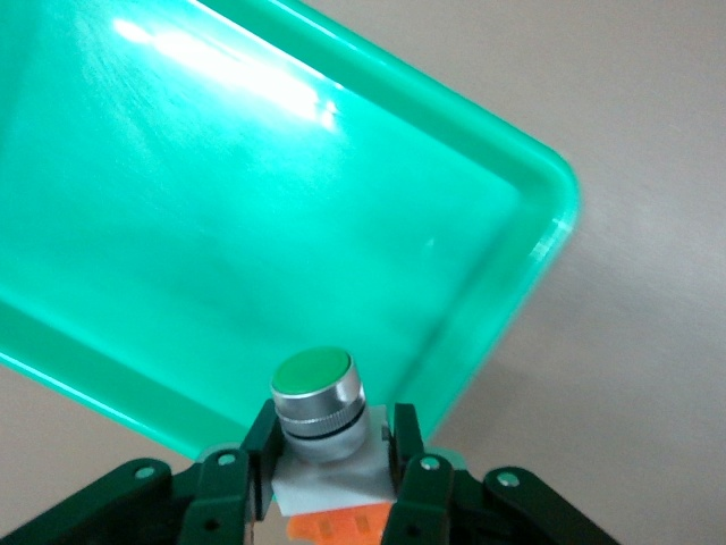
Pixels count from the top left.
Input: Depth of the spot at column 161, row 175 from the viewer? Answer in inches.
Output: 9.7 in
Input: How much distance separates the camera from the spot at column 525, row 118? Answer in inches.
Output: 9.0 in
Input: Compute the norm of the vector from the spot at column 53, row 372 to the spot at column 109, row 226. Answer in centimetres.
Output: 9.3 cm
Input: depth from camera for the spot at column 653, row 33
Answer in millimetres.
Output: 217 mm
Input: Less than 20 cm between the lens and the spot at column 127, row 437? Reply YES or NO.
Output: NO
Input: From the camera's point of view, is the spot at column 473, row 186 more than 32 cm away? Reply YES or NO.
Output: NO
